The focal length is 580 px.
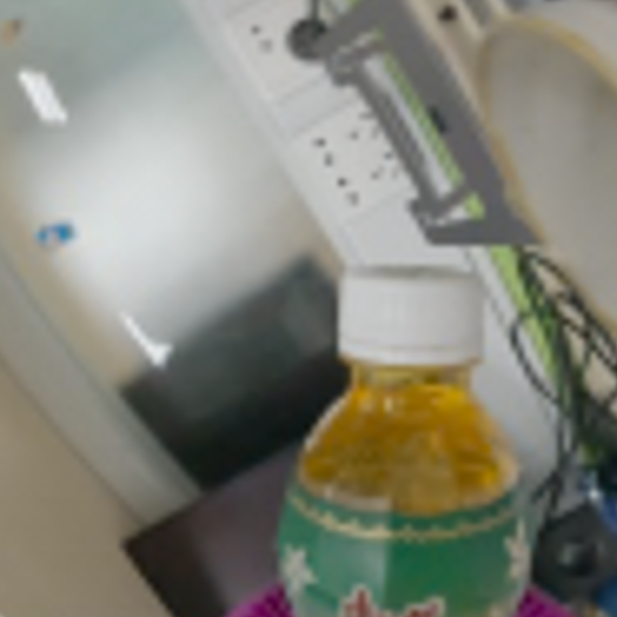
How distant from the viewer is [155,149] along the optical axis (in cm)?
48.3

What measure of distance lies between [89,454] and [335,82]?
413 mm

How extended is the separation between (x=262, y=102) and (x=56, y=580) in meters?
0.416

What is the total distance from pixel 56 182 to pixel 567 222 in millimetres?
459

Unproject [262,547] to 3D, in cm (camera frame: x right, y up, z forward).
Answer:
(-4.6, -21.3, 49.3)

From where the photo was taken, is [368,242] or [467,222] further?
[368,242]

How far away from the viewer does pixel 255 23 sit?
425 millimetres

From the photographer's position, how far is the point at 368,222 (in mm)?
480

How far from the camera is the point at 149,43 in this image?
1.496 feet

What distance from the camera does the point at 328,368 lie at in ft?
1.805

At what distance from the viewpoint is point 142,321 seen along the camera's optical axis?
52.4 centimetres

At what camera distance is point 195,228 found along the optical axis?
50.6 cm

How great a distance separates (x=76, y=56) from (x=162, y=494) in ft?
1.410

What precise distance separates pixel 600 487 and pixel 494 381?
14.5 cm

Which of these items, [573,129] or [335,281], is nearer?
[573,129]

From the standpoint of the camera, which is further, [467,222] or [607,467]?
[607,467]

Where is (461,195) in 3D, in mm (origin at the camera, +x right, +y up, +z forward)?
(107, 82, 401)

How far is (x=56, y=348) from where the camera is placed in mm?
515

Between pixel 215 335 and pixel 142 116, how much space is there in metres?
0.209

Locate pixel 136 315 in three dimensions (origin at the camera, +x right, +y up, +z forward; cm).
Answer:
(-16.0, -0.5, 52.2)

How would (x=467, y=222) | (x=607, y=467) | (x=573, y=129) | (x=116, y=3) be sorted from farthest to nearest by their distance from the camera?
(x=607, y=467)
(x=116, y=3)
(x=467, y=222)
(x=573, y=129)

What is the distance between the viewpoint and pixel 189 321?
0.528 metres

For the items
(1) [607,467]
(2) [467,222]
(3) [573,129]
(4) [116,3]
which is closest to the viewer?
(3) [573,129]
